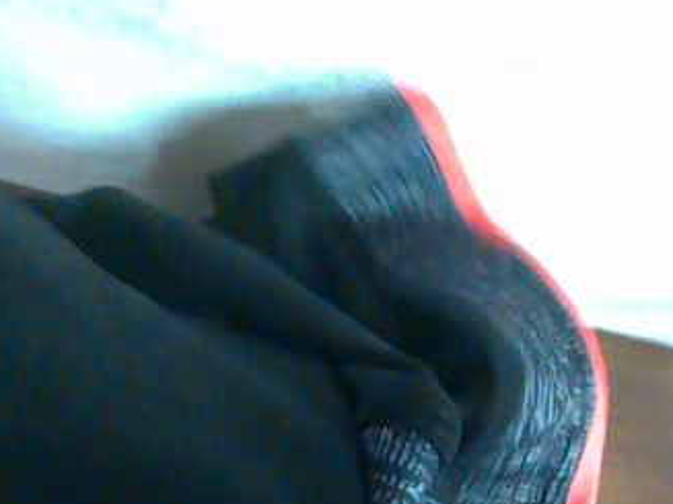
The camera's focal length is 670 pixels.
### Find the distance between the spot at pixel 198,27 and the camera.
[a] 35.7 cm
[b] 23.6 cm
[b] 23.6 cm

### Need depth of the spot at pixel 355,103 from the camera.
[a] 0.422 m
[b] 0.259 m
[b] 0.259 m

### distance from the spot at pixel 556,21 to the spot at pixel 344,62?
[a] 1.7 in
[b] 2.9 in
[b] 2.9 in

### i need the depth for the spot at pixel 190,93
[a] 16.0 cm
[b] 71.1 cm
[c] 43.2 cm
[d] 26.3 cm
[d] 26.3 cm

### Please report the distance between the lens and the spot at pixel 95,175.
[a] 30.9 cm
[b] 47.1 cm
[a] 30.9 cm

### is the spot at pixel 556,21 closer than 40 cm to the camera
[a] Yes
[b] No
[a] Yes

